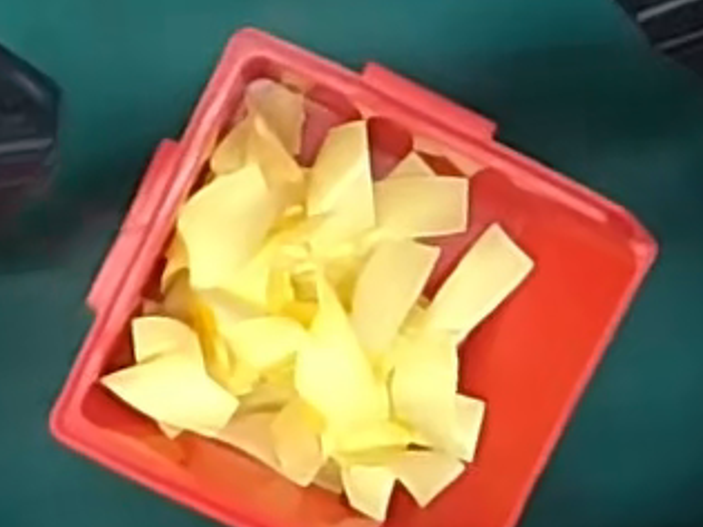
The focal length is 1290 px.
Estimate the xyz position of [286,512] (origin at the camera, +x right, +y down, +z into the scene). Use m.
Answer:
(-0.020, 0.076, 0.390)

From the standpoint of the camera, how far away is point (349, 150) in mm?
383

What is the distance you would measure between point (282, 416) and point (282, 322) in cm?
3.0

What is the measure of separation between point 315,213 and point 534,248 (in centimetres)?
7.1

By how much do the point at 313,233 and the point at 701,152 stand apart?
13.0 centimetres

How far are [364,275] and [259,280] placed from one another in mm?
36

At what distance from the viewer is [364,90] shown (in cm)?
34.2

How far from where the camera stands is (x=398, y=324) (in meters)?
0.387

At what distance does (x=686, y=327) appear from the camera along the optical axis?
1.429 feet

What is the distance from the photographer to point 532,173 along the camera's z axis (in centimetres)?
34.9

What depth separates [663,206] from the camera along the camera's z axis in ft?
1.412

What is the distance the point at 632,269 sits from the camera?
37.4 cm

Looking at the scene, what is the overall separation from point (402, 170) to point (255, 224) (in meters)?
0.055

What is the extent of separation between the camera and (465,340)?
1.341 ft

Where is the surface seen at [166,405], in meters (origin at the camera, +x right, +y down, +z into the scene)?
(-0.054, 0.041, 0.376)

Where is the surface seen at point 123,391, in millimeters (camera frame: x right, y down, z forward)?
(-66, 37, 374)

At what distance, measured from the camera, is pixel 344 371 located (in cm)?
38.2
